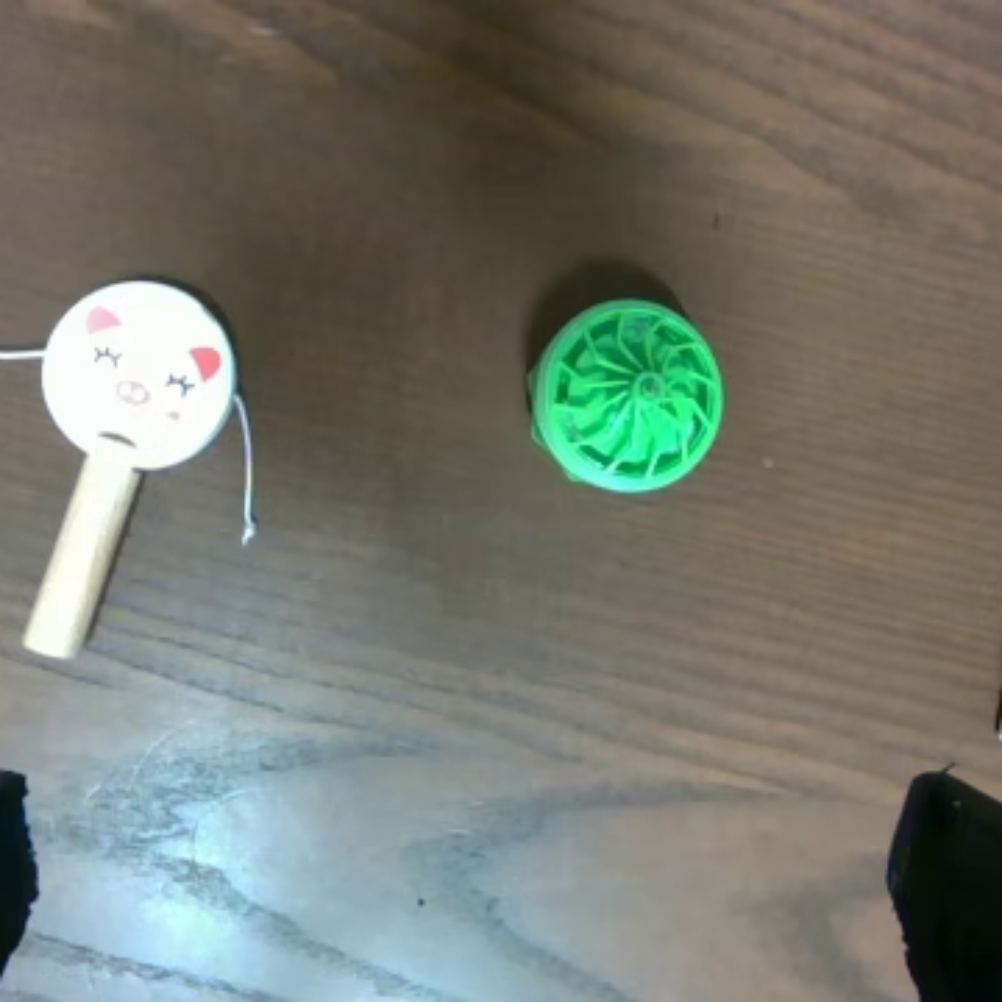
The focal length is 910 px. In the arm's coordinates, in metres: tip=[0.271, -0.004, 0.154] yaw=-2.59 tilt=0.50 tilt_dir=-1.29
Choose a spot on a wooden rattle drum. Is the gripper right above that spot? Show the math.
Wooden rattle drum: at (137, 360)
Spot straight below the gripper: (362, 632)
Error right in the image ≈ -0.061 m
Error up in the image ≈ 0.074 m
Image right, in the arm's axes = (cos(yaw), sin(yaw)) = (cos(-2.59), sin(-2.59)) = (-0.852, -0.524)
Image up, in the arm's axes = (-sin(yaw), cos(yaw)) = (0.524, -0.852)
Move = error right × image right + error up × image up = -0.061 × (-0.852, -0.524) + 0.074 × (0.524, -0.852) = (0.091, -0.031) m
Target = tip + move = (0.271, -0.004) + (0.091, -0.031) = (0.362, -0.035) m
Distance to move = √(0.091² + (-0.031)²) = 0.096 m
Lined up (within 0.02 m)? 0.096 ≥ 0.02, so no
